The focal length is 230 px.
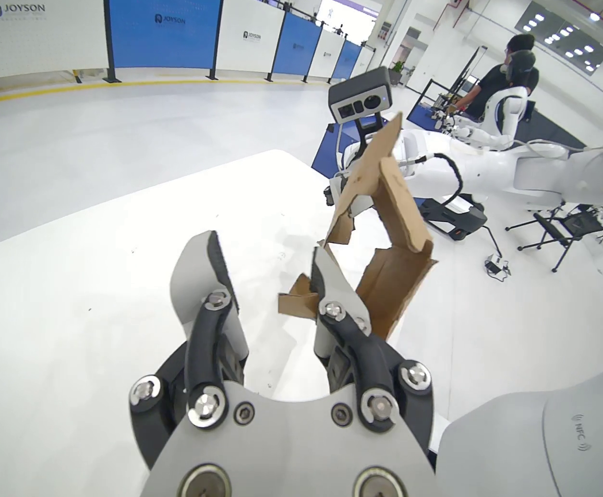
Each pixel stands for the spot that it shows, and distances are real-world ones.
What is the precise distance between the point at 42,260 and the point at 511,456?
0.67 metres

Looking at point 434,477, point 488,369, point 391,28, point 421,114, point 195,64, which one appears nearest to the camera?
point 434,477

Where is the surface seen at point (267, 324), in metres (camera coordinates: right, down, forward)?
(-0.055, 0.123, 0.367)

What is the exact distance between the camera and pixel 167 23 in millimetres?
2344

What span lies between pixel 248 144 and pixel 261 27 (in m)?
2.51

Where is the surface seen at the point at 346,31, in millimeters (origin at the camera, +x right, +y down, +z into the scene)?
(1018, -4842, 5013)

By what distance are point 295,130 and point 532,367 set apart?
3267 mm

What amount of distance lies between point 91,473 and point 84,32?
10.689 ft

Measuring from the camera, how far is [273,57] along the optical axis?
3812mm

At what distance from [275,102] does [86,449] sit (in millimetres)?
4000

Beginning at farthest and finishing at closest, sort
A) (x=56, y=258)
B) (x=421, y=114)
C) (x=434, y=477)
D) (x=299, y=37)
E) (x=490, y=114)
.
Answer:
(x=299, y=37) → (x=421, y=114) → (x=490, y=114) → (x=56, y=258) → (x=434, y=477)

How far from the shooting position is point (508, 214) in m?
3.76

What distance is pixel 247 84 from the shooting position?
3592mm

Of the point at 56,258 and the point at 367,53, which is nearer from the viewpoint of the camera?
the point at 56,258

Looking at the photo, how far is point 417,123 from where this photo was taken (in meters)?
2.53

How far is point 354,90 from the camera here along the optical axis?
0.25 metres

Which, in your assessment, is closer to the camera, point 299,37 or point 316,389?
point 316,389

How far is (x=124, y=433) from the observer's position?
217mm

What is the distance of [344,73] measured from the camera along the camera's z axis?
18.132 ft

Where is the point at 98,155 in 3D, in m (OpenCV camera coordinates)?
(-1.376, -0.636, 1.443)

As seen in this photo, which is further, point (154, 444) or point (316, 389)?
point (316, 389)

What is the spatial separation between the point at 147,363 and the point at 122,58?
133.19 inches

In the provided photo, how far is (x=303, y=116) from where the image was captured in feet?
11.16
